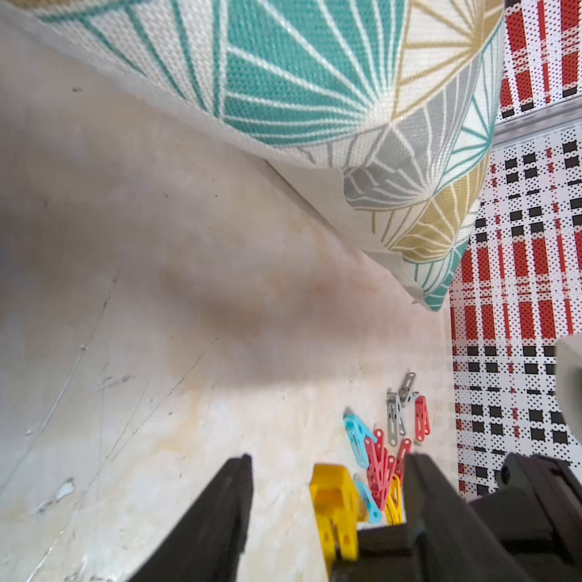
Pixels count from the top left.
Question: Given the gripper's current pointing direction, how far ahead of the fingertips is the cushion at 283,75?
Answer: Roughly 70 mm ahead of the tips.

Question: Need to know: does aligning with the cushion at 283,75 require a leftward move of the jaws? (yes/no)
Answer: Yes.

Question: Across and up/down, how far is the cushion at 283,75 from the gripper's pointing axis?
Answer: Move the gripper 15 mm to the left and 98 mm up.

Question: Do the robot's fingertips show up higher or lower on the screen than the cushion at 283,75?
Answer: The robot's fingertips are lower in the picture.

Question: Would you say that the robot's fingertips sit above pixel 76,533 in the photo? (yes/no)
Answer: Yes.

